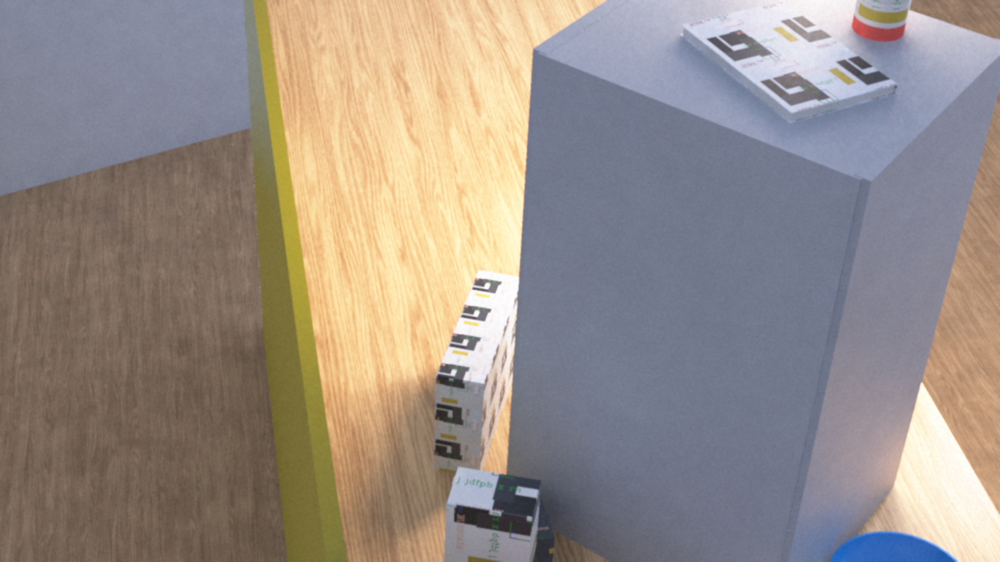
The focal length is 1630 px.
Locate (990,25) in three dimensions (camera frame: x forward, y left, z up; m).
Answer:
(4.822, -1.453, 0.758)

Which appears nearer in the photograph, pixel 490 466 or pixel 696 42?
pixel 696 42

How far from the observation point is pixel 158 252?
3.76m

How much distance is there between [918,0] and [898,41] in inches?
136.68

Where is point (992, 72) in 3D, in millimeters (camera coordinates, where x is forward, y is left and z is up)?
(1615, -489, 207)

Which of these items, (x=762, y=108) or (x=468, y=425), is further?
(x=468, y=425)

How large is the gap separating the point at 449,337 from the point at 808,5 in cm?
74.0

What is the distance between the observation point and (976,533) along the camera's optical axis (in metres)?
1.95

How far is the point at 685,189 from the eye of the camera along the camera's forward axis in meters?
1.55

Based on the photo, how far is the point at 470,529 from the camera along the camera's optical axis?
173.1 cm

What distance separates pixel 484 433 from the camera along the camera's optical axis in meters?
1.96

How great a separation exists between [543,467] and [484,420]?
108 mm

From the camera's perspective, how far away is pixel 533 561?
1.80 m

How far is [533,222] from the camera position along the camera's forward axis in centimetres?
169.2

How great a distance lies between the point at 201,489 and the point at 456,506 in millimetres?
1547

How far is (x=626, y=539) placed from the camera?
1850 mm

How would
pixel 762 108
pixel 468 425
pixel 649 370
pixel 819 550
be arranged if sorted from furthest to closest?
pixel 468 425 > pixel 819 550 > pixel 649 370 > pixel 762 108
